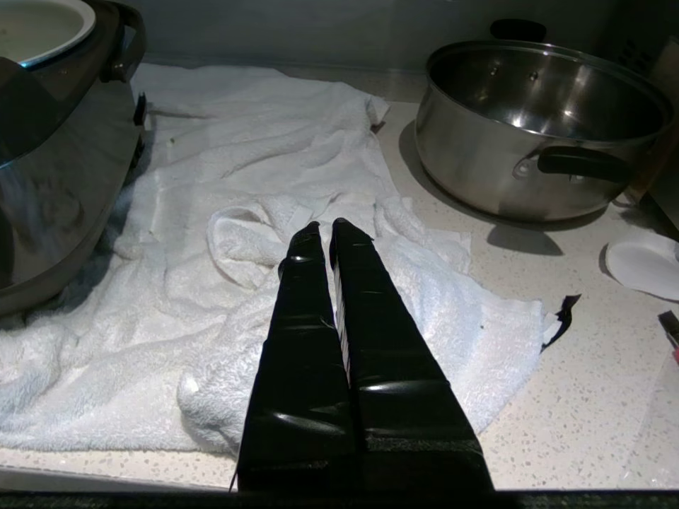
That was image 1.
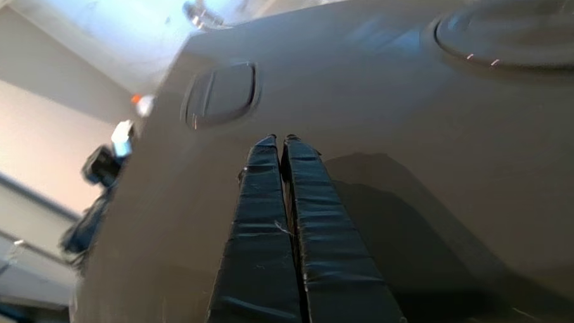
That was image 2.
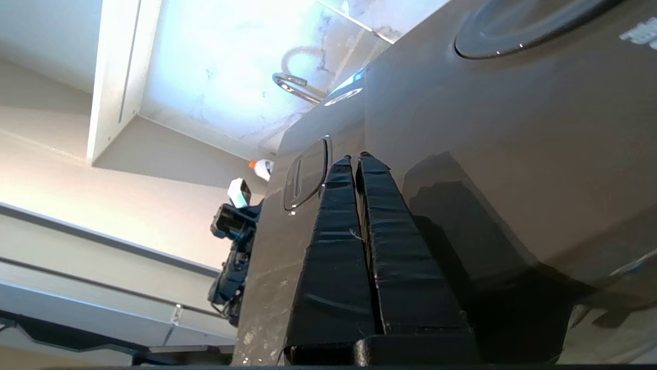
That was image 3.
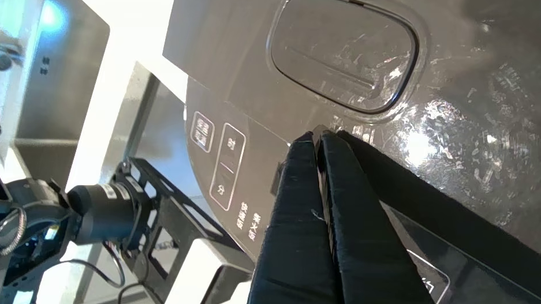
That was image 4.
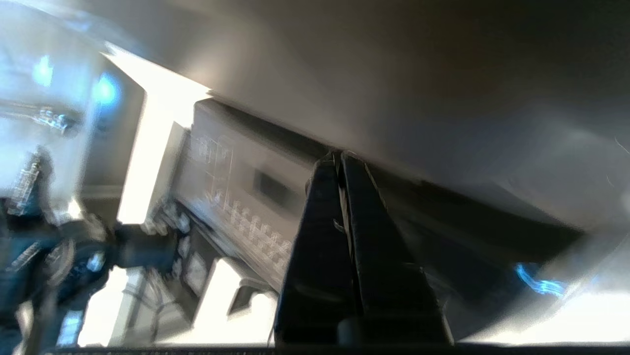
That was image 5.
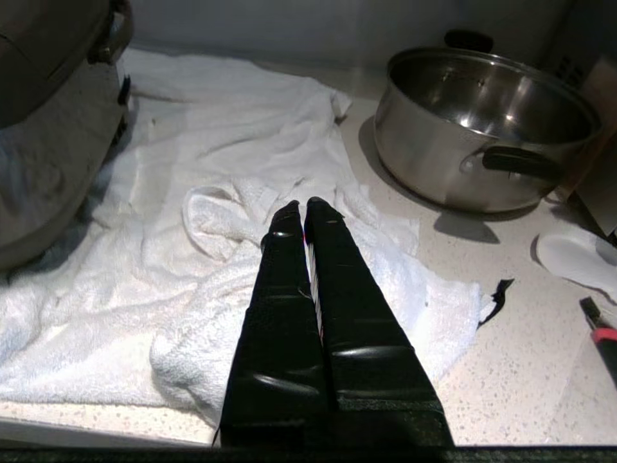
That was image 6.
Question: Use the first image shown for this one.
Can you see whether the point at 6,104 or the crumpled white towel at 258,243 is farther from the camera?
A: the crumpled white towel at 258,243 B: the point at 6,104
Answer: A

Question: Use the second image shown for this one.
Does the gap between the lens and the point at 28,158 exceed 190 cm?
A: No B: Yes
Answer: A

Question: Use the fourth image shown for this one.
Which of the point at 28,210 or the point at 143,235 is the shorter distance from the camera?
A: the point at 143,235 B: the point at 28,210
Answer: B

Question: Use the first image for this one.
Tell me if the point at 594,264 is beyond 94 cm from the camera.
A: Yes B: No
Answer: B

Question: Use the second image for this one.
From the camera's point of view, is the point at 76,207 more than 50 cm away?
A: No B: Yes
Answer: B

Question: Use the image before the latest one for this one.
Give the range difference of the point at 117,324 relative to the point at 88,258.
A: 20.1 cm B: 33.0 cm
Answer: B

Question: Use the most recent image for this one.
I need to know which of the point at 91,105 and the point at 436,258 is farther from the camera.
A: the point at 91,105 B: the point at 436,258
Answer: B

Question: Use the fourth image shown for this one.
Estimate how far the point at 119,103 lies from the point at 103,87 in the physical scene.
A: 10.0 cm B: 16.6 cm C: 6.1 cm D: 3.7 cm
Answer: C

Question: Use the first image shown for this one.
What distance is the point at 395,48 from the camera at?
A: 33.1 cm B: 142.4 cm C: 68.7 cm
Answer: C

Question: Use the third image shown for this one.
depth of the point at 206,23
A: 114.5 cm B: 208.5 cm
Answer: A

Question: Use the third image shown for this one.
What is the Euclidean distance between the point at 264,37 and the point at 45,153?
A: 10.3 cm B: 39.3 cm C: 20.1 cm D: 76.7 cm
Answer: D

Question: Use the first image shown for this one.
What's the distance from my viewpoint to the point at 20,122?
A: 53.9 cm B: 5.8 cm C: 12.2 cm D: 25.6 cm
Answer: D

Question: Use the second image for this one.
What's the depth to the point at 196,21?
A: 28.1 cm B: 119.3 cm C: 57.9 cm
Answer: B

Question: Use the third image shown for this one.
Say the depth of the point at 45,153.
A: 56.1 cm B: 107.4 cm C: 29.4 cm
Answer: B

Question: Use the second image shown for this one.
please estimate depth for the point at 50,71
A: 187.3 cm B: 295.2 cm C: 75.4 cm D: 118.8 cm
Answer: D

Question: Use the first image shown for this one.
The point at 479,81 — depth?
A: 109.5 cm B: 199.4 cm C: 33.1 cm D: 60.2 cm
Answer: D

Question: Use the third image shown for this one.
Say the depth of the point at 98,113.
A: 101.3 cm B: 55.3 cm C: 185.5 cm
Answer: A

